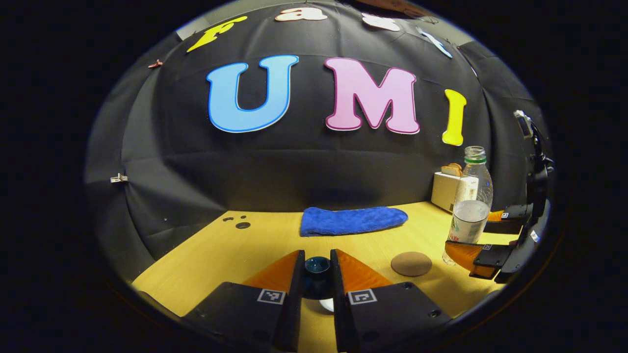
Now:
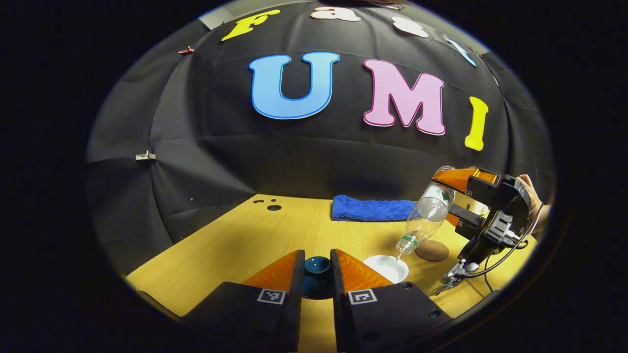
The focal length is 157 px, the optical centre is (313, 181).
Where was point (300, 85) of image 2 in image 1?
[256, 93]
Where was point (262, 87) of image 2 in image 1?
[219, 99]
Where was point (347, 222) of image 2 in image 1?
[317, 237]
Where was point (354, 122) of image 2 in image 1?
[316, 128]
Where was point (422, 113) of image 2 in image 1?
[392, 111]
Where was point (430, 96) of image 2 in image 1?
[400, 92]
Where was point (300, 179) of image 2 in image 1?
[266, 193]
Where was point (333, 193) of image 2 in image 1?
[303, 206]
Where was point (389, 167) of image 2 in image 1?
[360, 173]
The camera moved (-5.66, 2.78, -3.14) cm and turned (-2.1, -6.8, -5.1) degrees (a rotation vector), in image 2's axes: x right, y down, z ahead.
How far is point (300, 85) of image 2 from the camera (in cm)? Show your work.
Same point in image 1: (256, 93)
Lens distortion: too large to triangulate
Estimated depth ≈ 44.2 cm
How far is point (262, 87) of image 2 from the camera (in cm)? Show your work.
Same point in image 1: (219, 99)
Lens distortion: too large to triangulate
Estimated depth ≈ 43.9 cm
